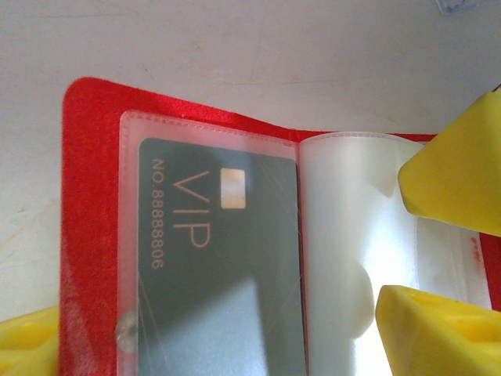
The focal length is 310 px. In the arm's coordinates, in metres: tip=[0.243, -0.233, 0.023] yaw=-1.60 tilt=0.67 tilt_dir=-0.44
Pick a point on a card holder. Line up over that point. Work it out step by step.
Card holder: pixel (90, 157)
Where the gripper would land: (256, 302)
Offset right in the image ≈ -0.043 m
Offset up in the image ≈ 0.036 m
Image right, in the arm's axes = (cos(yaw), sin(yaw)) = (cos(-1.60), sin(-1.60)) = (-0.029, -1.000)
Image up, in the arm's axes = (-sin(yaw), cos(yaw)) = (1.000, -0.029)
Move = offset right · image right + offset up · image up = -0.043 · (-0.029, -1.000) + 0.036 · (1.000, -0.029) = (0.037, 0.042) m
New position = tip + move = (0.243, -0.233) + (0.037, 0.042) = (0.280, -0.191) m
Distance to move = √(0.037² + 0.042²) = 0.056 m
Lined up already (within 0.02 m)? 0.056 ≥ 0.02, so no
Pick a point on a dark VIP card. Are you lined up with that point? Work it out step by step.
Dark VIP card: pixel (228, 259)
Where the gripper would land: (256, 302)
Offset right in the image ≈ -0.011 m
Offset up in the image ≈ 0.014 m
Image right, in the arm's axes = (cos(yaw), sin(yaw)) = (cos(-1.60), sin(-1.60)) = (-0.029, -1.000)
Image up, in the arm's axes = (-sin(yaw), cos(yaw)) = (1.000, -0.029)
Move = offset right · image right + offset up · image up = -0.011 · (-0.029, -1.000) + 0.014 · (1.000, -0.029) = (0.014, 0.011) m
New position = tip + move = (0.243, -0.233) + (0.014, 0.011) = (0.257, -0.222) m
Distance to move = √(0.014² + 0.011²) = 0.018 m
Lined up (within 0.02 m)? 0.018 < 0.02, so yes
